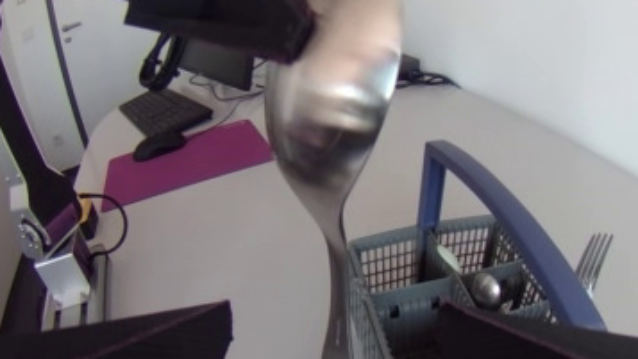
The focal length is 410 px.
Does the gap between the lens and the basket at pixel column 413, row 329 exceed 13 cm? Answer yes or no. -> Yes
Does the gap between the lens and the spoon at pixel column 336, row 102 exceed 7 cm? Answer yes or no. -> Yes
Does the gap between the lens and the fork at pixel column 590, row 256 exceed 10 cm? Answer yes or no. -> Yes
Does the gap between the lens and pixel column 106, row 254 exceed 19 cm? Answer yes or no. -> Yes
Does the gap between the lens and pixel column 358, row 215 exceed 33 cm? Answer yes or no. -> Yes
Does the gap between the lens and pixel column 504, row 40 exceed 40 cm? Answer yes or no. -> Yes
